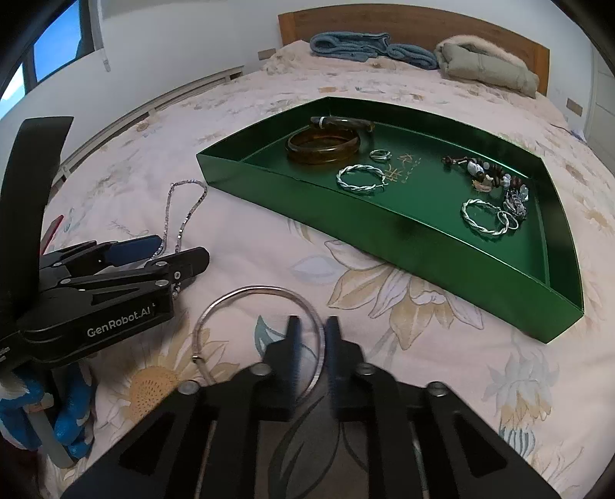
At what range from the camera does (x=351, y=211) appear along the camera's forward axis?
0.119 metres

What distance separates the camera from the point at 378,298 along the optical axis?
0.368ft

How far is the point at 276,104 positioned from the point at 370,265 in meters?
0.442

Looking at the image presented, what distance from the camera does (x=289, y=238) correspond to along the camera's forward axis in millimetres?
144

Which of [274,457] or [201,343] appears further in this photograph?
[201,343]

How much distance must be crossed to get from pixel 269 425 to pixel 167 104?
1.736 metres

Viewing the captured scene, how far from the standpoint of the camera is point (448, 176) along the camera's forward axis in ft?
0.582

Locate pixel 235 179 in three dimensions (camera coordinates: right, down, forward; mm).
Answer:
(-60, -63, 168)

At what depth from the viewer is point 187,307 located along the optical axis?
0.395ft

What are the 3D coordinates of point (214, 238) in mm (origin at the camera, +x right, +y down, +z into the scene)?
(-68, -16, 153)

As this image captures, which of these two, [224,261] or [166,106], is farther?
[166,106]

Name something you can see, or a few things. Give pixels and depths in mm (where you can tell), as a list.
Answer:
- thin bangle (253, 291)
- green tray (384, 227): 112 mm

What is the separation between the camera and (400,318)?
0.340 feet

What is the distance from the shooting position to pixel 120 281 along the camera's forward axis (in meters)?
0.092

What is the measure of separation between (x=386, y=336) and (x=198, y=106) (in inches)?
34.37

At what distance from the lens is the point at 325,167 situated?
19.6cm

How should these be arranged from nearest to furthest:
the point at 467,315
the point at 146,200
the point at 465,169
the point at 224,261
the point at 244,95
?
the point at 467,315 < the point at 224,261 < the point at 465,169 < the point at 146,200 < the point at 244,95

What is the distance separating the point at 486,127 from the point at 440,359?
1.315ft
